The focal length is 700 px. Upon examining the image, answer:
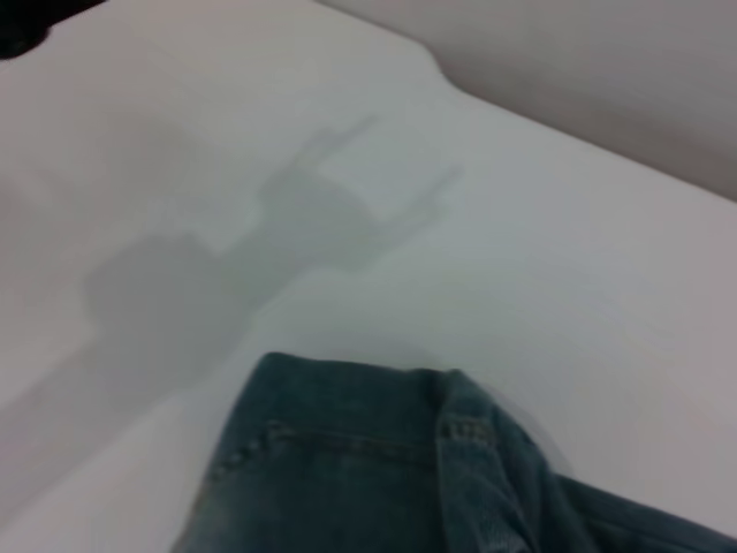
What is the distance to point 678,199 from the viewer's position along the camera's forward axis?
0.360 metres

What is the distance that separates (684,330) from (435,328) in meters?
0.112

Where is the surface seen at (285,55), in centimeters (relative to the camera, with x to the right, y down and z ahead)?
(-6.2, -15.0, 47.3)

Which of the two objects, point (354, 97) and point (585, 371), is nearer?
point (585, 371)

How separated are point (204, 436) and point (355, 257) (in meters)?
0.117

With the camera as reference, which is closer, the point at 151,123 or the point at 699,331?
the point at 699,331

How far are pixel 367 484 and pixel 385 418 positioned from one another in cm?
3.0

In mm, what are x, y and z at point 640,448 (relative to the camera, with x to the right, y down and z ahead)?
(109, 71, 291)

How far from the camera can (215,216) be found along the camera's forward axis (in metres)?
0.399

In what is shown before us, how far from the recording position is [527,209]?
0.371 meters

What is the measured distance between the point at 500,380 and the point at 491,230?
8.7 centimetres

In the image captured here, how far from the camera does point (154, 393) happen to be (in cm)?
33.8

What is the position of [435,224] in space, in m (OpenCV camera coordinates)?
(0.032, -0.029, 0.374)

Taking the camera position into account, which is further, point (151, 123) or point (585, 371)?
point (151, 123)

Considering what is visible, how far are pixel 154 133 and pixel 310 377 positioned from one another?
0.722 ft

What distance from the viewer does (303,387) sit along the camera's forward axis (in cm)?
31.2

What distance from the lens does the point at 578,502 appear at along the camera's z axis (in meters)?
0.280

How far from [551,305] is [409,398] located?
87mm

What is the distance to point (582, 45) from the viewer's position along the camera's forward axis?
37.8 cm

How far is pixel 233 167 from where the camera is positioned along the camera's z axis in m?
0.420

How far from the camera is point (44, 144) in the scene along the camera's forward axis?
45.4 cm
